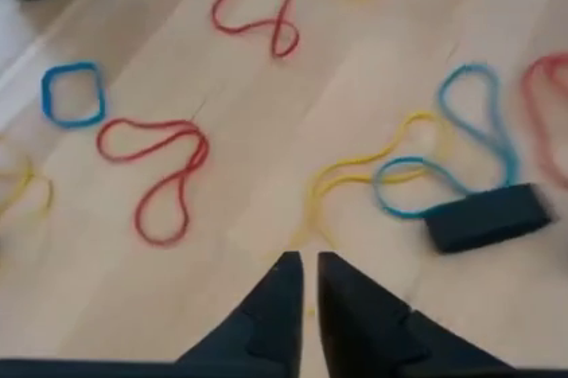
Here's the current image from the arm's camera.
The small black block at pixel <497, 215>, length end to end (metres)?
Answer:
Around 0.055 metres.
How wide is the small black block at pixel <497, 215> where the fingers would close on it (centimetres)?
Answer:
Around 2.5 centimetres.
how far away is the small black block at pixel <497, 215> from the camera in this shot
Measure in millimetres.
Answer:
Around 208 millimetres.
